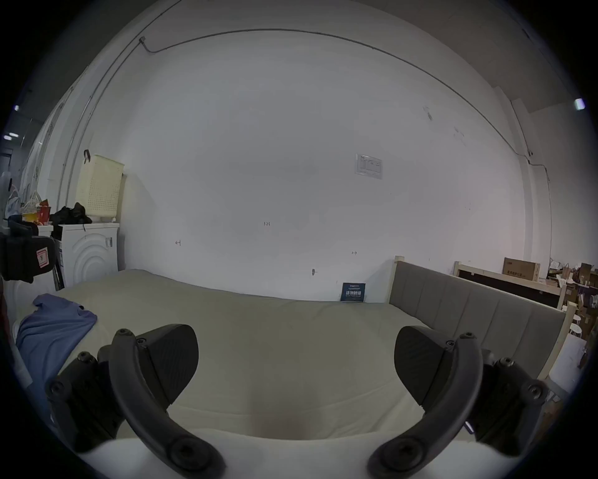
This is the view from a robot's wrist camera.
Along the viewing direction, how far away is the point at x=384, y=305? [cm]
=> 104.9 cm
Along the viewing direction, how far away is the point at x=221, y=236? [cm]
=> 108.8 cm
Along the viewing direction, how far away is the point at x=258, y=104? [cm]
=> 103.9 cm
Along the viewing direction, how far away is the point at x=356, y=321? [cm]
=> 82.3 cm
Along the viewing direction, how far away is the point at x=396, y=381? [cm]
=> 38.1 cm
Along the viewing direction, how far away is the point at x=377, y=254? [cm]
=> 118.6 cm
